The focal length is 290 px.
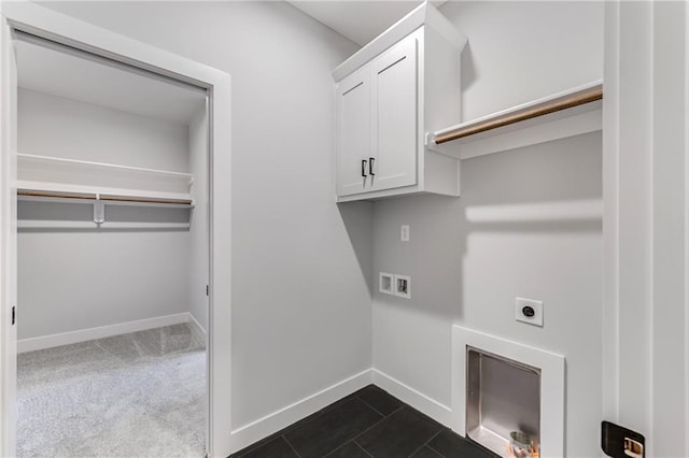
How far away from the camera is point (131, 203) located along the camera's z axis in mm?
3312

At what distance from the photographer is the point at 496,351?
62.1 inches

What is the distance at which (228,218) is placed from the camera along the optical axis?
1.59 m

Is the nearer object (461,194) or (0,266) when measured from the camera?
(0,266)

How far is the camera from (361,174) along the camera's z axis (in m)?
1.83

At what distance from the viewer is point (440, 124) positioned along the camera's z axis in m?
1.59

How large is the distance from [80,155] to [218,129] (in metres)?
2.68

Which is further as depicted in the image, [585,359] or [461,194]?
[461,194]

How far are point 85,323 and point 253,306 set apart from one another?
108 inches

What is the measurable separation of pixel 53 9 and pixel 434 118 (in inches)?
67.5

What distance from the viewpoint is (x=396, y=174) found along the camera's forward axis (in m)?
1.62

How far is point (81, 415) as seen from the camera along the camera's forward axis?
74.7 inches

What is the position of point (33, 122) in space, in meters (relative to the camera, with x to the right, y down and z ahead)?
(-3.09, -1.07, 2.87)

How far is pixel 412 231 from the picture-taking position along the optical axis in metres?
2.02

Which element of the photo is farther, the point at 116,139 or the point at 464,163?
the point at 116,139

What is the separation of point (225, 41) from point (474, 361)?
92.4 inches

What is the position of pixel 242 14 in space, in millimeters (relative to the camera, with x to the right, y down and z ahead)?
(-579, -1223, 1641)

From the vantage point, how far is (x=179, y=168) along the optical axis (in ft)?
12.2

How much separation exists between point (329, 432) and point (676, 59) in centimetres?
209

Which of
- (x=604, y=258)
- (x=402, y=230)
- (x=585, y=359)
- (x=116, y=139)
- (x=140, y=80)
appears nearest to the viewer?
(x=604, y=258)

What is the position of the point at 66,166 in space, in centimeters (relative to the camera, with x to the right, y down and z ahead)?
(-286, -65, 296)

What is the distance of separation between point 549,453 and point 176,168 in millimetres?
4335

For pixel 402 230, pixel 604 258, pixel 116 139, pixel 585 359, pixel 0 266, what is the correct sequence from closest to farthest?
pixel 604 258 < pixel 0 266 < pixel 585 359 < pixel 402 230 < pixel 116 139
